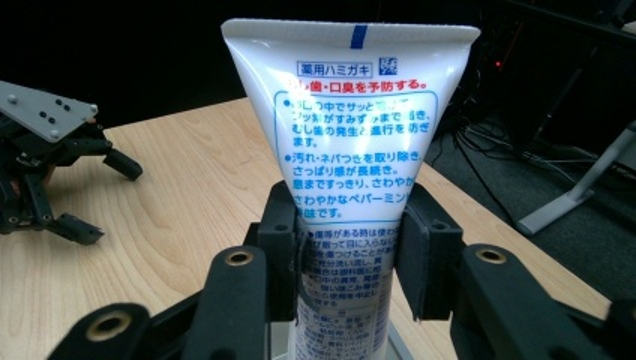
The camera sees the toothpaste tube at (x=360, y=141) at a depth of 8.0cm.
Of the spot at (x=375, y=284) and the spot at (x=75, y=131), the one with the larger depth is the spot at (x=75, y=131).
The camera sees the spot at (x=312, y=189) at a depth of 8.2cm.
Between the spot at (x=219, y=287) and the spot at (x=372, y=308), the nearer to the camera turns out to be the spot at (x=219, y=287).
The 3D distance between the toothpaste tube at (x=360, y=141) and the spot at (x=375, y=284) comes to 4.0cm.
